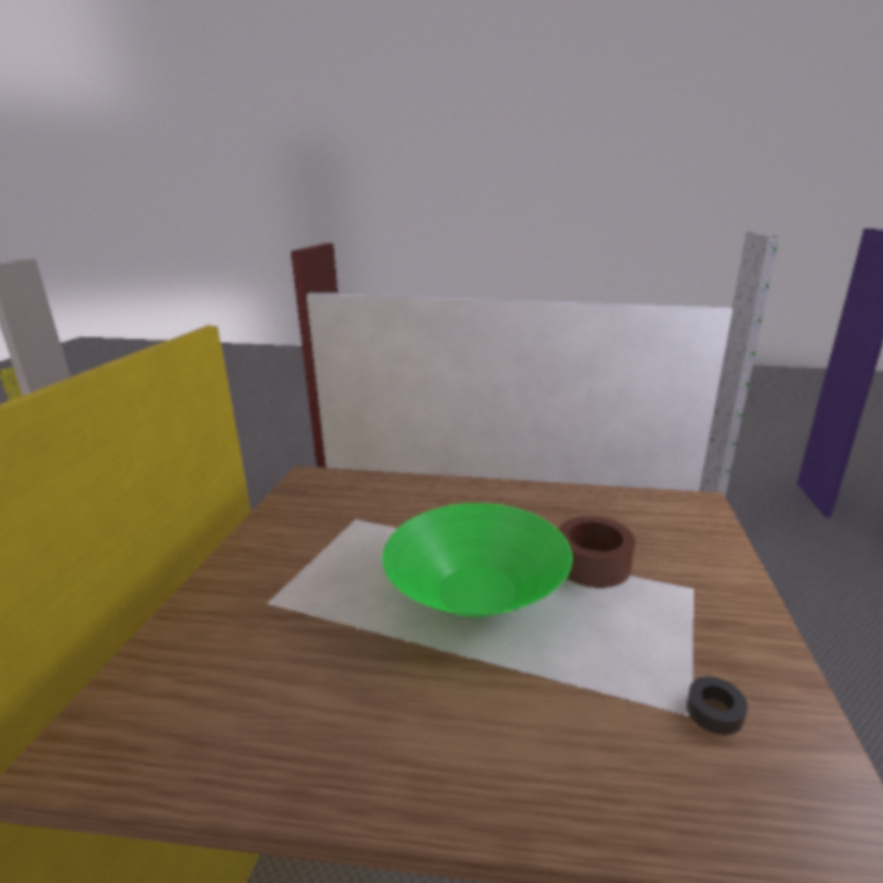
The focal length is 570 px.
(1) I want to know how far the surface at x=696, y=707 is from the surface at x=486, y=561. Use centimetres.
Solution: 32.8 cm
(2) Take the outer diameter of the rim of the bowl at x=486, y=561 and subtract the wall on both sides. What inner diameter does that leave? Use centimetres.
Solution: 23.6 cm
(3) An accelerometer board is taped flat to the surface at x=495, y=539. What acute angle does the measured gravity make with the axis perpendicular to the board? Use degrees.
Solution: 43 deg
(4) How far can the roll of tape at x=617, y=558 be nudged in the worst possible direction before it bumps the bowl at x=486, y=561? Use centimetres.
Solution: 2.0 cm
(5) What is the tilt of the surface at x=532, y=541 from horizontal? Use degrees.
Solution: 43 deg
